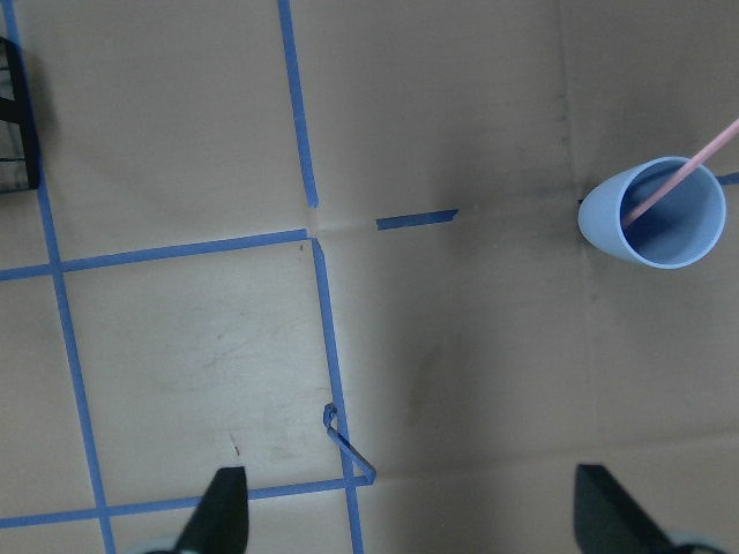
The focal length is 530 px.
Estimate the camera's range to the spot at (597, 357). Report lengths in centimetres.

Close to 49.5cm.

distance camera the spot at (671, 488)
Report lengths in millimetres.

That's 509mm.

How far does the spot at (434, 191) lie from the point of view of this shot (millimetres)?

Roughly 478mm.

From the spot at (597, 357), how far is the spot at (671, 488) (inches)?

~5.9in

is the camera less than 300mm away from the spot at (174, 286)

No.

